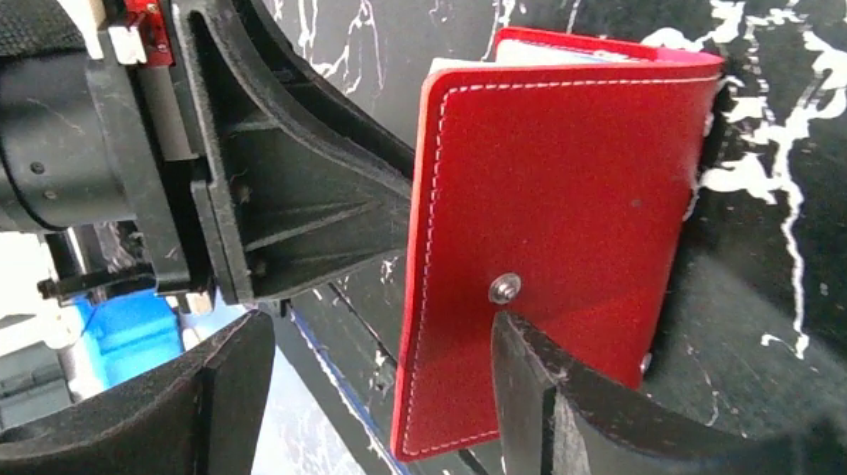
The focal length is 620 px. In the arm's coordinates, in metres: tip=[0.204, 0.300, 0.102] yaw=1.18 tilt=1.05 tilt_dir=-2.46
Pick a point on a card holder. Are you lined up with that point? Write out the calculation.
Card holder: at (558, 143)
Going straight down, the gripper lands at: (613, 240)
Gap right in the picture ≈ 0.019 m (measured parallel to the ground, though from here the point appears left of the landing spot)
Gap up in the picture ≈ 0.043 m
Picture right, in the arm's axes = (cos(yaw), sin(yaw)) = (cos(1.18), sin(1.18)) = (0.381, 0.925)
Picture up, in the arm's axes = (-sin(yaw), cos(yaw)) = (-0.925, 0.381)
Move = gap right × picture right + gap up × picture up = 0.019 × (0.381, 0.925) + 0.043 × (-0.925, 0.381) = (-0.033, 0.034) m
New position = tip + move = (0.204, 0.300) + (-0.033, 0.034) = (0.171, 0.334) m
Distance to move = √((-0.033)² + 0.034²) = 0.047 m
Lined up (within 0.02 m)? 0.047 ≥ 0.02, so no
